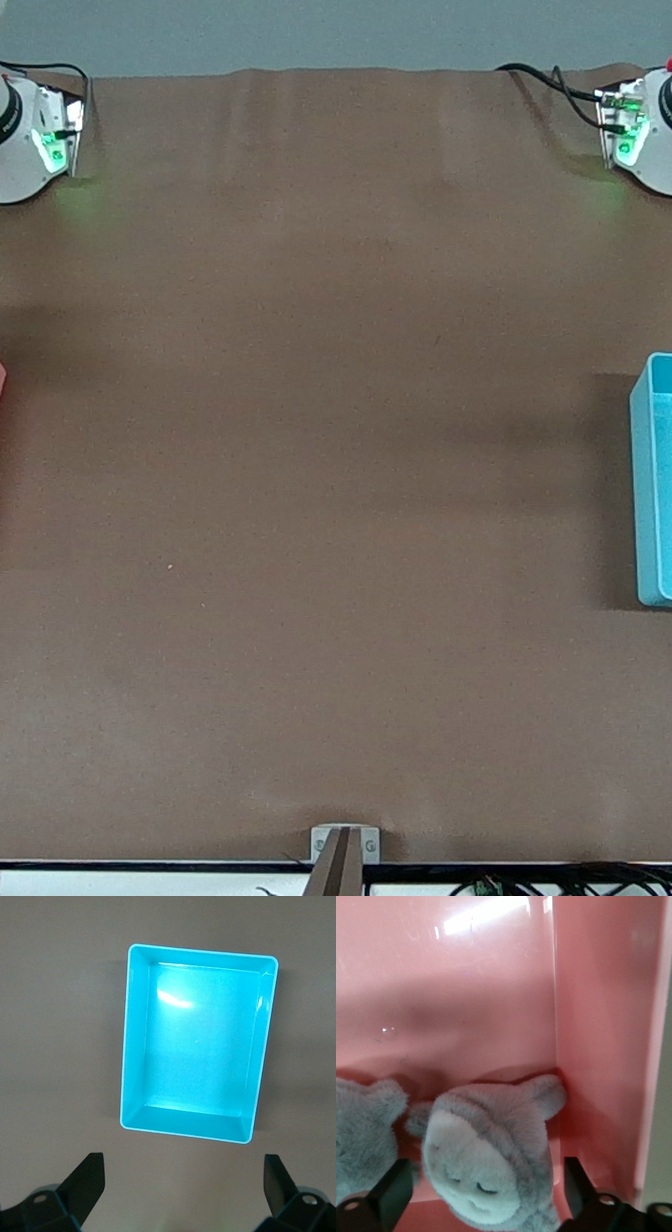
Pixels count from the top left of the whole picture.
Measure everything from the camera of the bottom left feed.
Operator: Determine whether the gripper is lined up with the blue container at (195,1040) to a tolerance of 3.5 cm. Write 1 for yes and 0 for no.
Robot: 0
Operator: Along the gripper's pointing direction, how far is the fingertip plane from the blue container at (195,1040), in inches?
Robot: Close to 15.8 in.
